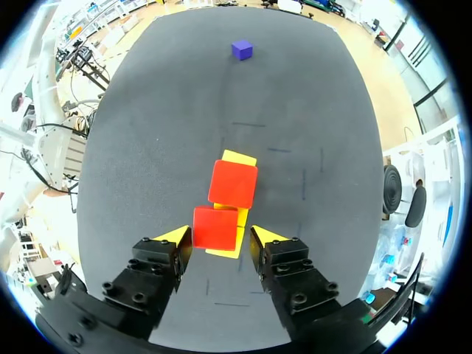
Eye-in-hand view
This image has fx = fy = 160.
[request] In the frame, which way do you look from the placed red cube at pixel (233, 180) to find the purple cube at pixel (241, 47): down or up?
[reply] Up
[request] Estimate the width of the placed red cube at pixel (233, 180): is it above 70 millimetres?
[reply] No
[request] Benchmarked against the placed red cube at pixel (233, 180), is the purple cube at pixel (241, 47) farther or closer from the viewer's standpoint?
[reply] Farther
